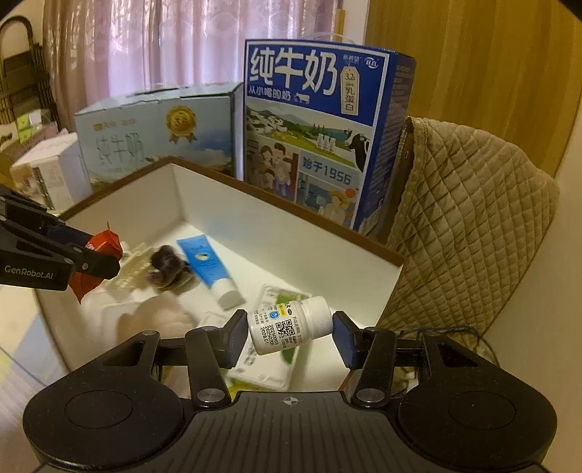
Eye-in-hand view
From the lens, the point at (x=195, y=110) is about 32 cm away.
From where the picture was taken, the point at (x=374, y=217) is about 41 cm away.
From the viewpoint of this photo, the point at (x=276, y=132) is 36 cm away.
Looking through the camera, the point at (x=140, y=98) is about 32 cm away.
